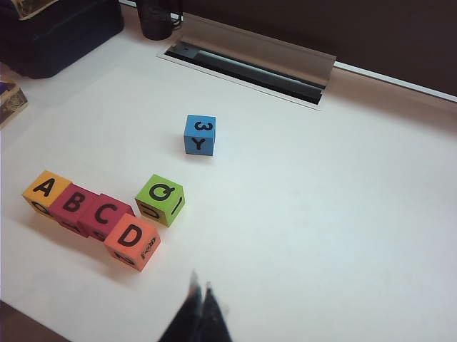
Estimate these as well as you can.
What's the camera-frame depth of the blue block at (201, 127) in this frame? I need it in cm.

Approximately 56.2 centimetres.

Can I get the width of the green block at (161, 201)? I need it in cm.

Approximately 6.7 centimetres.

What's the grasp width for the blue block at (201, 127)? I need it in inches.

Approximately 2.1 inches.

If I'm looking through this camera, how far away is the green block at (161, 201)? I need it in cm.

Approximately 47.2 centimetres.

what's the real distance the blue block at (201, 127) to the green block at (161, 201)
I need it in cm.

Approximately 15.7 centimetres.

